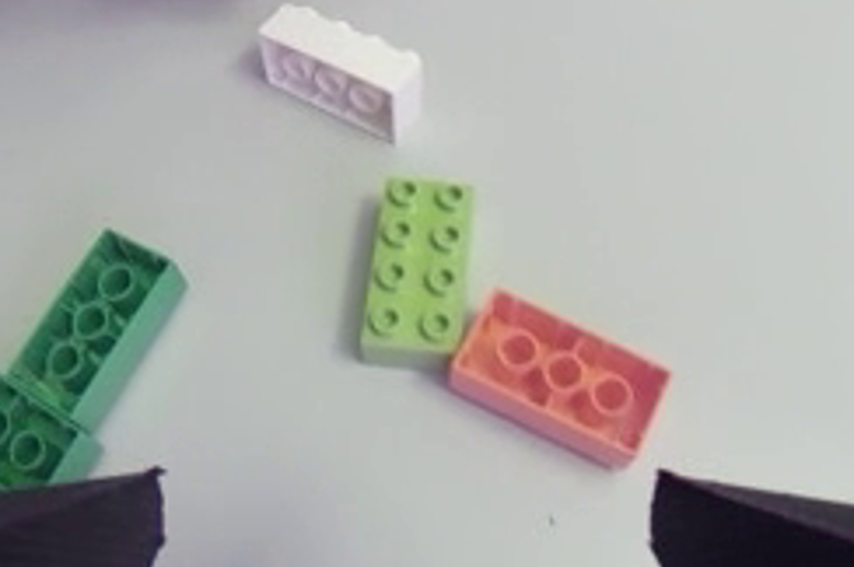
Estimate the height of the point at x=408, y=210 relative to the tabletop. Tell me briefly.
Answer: The point at x=408, y=210 is 1.9 centimetres above the tabletop.
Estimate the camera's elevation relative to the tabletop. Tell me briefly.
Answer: The camera is 24.8 centimetres above the tabletop.
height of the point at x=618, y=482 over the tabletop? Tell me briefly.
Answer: Measured up from the tabletop, the point at x=618, y=482 is at 0.0 centimetres.
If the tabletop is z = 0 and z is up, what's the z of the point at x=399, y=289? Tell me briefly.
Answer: Relative to the tabletop, the height of the point at x=399, y=289 is 2.0 centimetres.
